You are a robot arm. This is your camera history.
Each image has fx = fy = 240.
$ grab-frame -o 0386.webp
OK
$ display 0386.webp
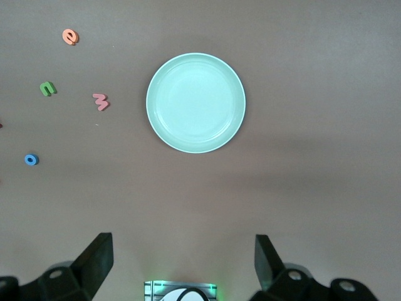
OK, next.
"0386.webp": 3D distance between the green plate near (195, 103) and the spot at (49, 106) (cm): 30.8
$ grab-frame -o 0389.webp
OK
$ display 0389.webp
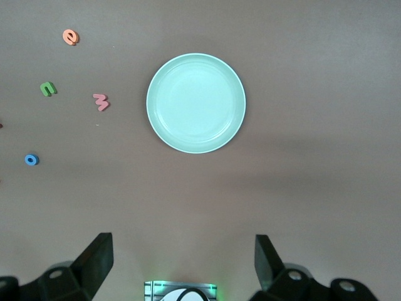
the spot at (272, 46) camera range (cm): 47.3
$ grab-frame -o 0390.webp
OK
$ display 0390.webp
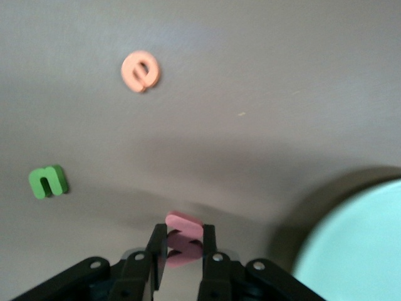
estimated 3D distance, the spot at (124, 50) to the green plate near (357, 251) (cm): 25.0
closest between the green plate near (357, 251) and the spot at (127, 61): spot at (127, 61)
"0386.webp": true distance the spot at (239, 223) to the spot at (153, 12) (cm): 49.3
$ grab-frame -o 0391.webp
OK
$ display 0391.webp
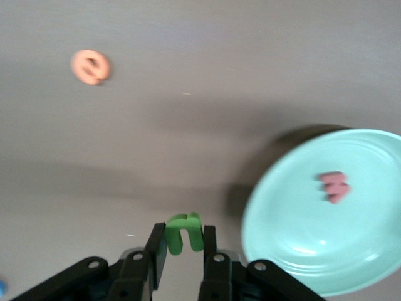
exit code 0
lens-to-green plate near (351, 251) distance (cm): 28.1
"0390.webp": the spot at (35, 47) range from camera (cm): 17.6
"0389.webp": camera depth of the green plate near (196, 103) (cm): 50.2
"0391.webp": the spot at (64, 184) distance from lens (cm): 23.8
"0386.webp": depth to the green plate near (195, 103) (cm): 50.1
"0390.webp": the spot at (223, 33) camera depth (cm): 17.5
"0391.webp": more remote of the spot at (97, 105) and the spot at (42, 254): spot at (42, 254)
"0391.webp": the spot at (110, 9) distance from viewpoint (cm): 19.0
